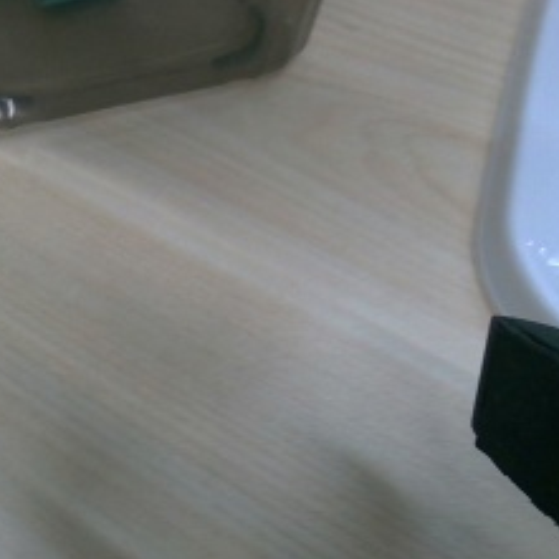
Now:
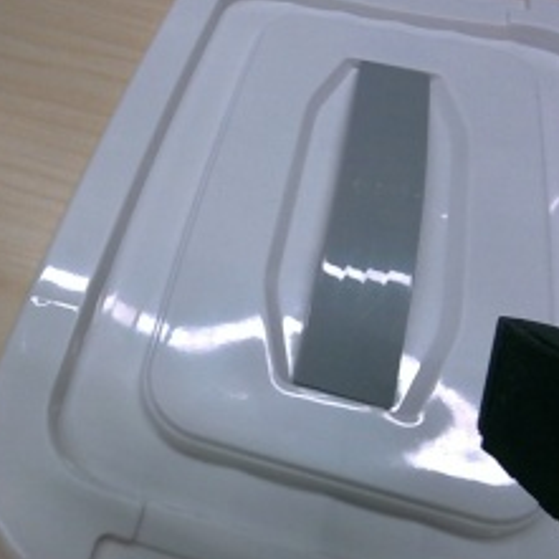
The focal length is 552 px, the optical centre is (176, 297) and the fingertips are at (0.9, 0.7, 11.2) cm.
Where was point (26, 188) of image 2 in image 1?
[451, 59]
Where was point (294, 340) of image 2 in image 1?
out of view
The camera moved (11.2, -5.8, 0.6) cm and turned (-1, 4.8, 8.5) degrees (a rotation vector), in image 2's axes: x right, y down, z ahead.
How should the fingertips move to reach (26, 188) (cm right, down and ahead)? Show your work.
Match in image 1: (451, 59)
Lens distortion: small
Corrected for the turn = (451, 59) rotated by (1, -4.8, -8.5) degrees = (360, 22)
Shift in x = 360 − 26 = 334 px
Pixels from centre = 360 − 176 = 184 px
Depth = (focal length × move right − pixels from centre × move ahead) ÷ shift = (552 × 11.2 − 184 × 0.6) ÷ 334 = (6182.4 − 110.4) ÷ 334 = 6072 ÷ 334 = 18.2 cm
Right of the camera = (x − centre x) × depth ÷ focal length = (26 − 176) × 18.2 ÷ 552 = -4.9 cm
Down from the camera = (y − centre y) × depth ÷ focal length = (188 − 297) × 18.2 ÷ 552 = -3.6 cm
From the fingertips = (right, down, depth) − fingertips = (-4.9, -3.6, 18.2) − (0.9, 0.7, 11.2) = (-5.8, -4.3, 7.0) cm
Would the fingertips close on that exact spot? no
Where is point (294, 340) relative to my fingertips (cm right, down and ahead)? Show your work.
Match in image 1: out of view, so can't triangulate
Depth by eye ≈ 14.3 cm
Right of the camera = (x − centre x) × depth ÷ focal length = (294 − 176) × 14.3 ÷ 552 = 3.1 cm
Down from the camera = (y − centre y) × depth ÷ focal length = (340 − 297) × 14.3 ÷ 552 = 1.1 cm
From the fingertips = (right, down, depth) − fingertips = (3.1, 1.1, 14.3) − (0.9, 0.7, 11.2) = (2.2, 0.4, 3.1) cm
Would the fingertips close on that exact spot? no
